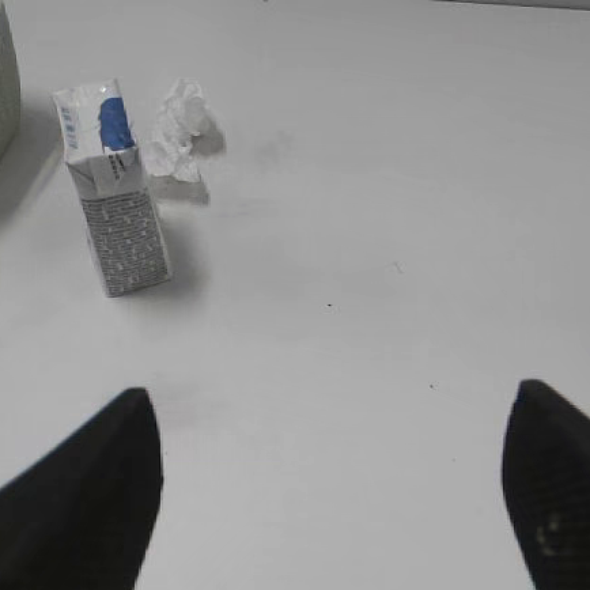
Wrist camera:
range to the tissue seen at (x=182, y=121) from gripper tips: 38.6 centimetres
